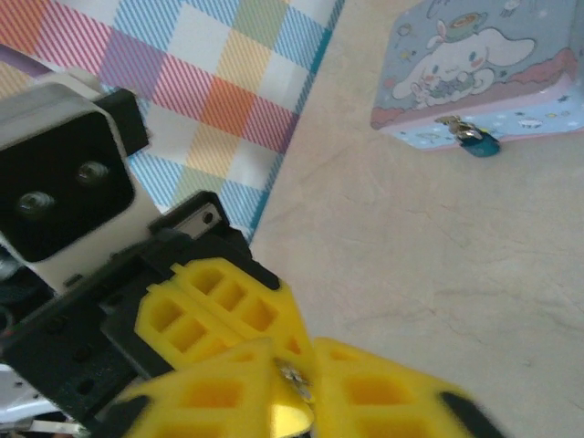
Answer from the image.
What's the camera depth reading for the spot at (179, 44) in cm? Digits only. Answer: 61.3
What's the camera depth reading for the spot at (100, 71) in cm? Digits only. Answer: 57.8
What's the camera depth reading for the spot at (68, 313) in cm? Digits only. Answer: 12.3
